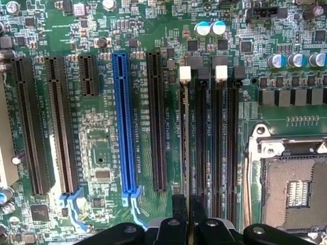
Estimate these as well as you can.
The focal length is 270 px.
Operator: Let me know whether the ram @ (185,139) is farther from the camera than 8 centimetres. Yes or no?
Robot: Yes
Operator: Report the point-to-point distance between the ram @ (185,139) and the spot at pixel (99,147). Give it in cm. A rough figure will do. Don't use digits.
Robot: Six centimetres
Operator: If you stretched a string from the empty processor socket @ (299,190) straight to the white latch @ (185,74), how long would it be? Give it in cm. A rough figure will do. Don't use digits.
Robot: Twelve centimetres
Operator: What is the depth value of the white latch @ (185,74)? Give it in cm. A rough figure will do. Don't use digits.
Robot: Fifteen centimetres
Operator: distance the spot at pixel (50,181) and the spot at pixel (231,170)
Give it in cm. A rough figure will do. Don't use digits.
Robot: Twelve centimetres
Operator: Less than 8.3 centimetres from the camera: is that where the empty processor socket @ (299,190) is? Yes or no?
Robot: No
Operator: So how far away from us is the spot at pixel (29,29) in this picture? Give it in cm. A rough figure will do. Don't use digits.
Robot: Seventeen centimetres
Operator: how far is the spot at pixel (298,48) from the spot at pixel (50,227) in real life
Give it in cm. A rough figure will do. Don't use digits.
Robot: Twenty-one centimetres
